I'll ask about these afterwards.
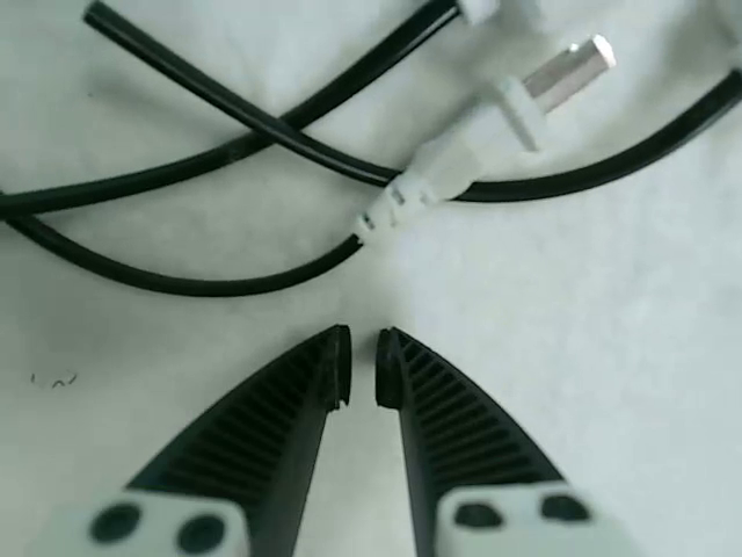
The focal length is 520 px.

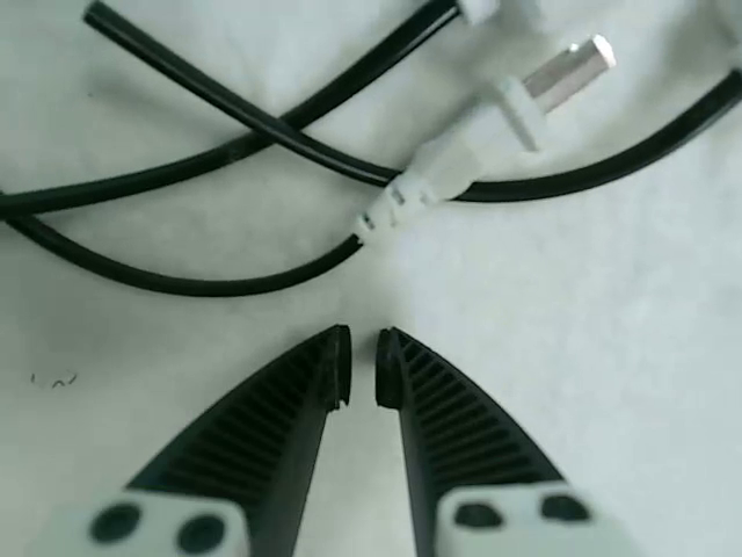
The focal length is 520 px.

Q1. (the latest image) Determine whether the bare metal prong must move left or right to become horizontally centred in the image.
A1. left

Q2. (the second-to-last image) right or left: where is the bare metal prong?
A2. right

